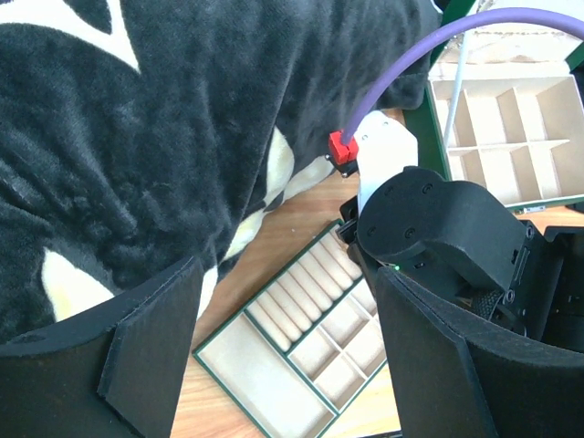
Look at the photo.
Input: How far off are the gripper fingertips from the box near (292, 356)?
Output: 30.0 centimeters
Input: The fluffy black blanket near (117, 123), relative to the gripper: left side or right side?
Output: left
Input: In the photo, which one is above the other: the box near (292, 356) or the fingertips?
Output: the fingertips
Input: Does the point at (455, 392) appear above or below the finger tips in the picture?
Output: below
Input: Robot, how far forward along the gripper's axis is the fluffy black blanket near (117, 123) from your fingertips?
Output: 11.8 centimeters
